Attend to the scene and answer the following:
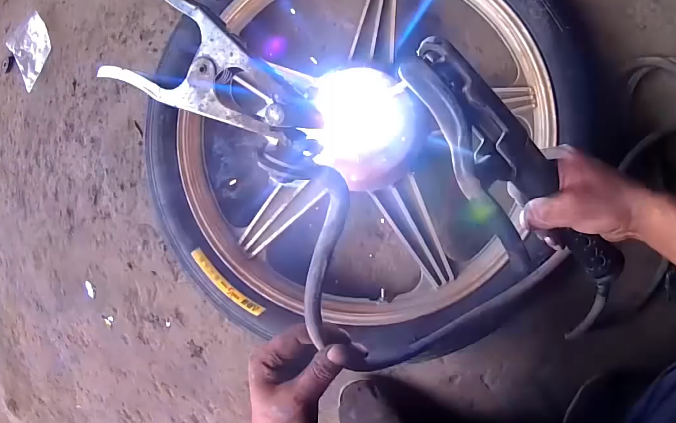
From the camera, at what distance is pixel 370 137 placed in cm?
46.2

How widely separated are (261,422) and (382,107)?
1.200 feet

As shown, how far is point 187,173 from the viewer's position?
49.6cm

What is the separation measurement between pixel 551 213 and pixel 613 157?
0.277 metres

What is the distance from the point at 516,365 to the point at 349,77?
0.465 meters

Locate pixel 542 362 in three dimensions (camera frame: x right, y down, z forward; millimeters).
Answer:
(292, 237, 513)

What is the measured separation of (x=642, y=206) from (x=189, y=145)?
0.512 m

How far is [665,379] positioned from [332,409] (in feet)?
1.469

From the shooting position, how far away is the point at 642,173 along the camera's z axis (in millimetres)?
442

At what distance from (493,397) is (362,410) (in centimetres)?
19.2

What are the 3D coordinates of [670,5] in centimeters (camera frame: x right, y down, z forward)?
(53.9, -33.7, 42.2)

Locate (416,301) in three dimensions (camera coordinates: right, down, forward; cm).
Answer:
(9.2, 10.9, 46.9)

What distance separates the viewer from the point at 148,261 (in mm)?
584

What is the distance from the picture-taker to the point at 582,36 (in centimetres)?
44.6

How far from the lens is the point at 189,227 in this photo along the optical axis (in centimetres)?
48.8

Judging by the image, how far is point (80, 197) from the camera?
0.602 meters

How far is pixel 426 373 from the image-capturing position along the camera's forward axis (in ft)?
1.746

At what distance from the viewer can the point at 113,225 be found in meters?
0.590
